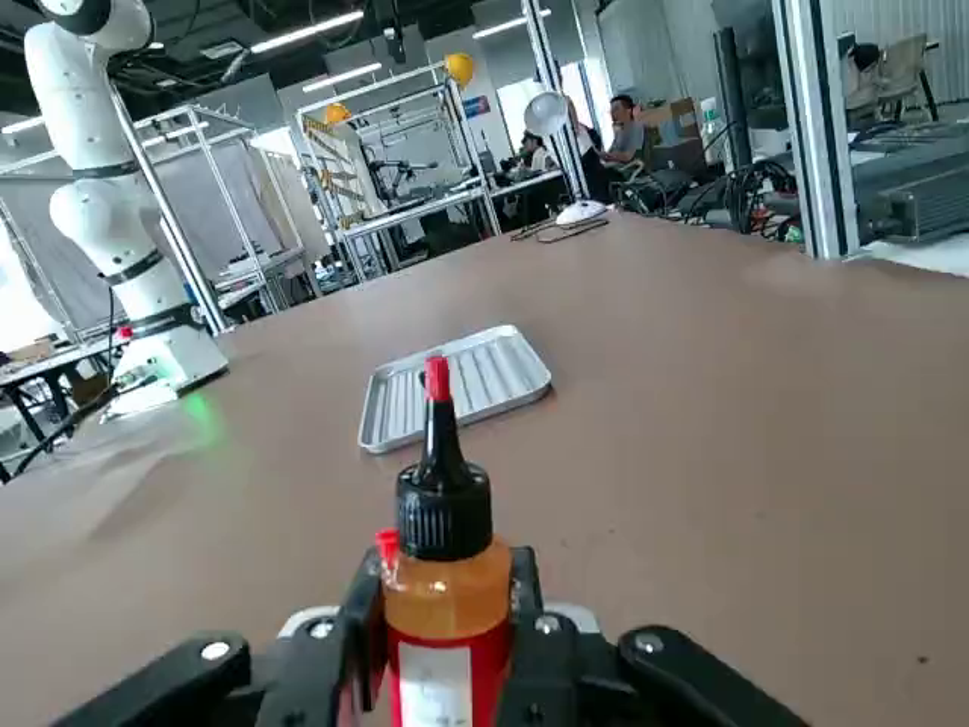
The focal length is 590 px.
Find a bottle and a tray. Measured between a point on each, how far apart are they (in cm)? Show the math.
Bottle: at (445, 571), depth ≈ 12.4 cm
Tray: at (500, 374), depth ≈ 64.6 cm
Difference in the image plane ≈ 4.2 cm
Depth difference = 64.6 - 12.4 = 52.2 cm
Straight-line distance = √(difference in the image plane² + depth difference²) = √(4.2² + 52.2²) = 52.4 cm
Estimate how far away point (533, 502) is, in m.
0.403
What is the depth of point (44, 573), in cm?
53.8
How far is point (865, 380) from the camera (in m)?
0.412
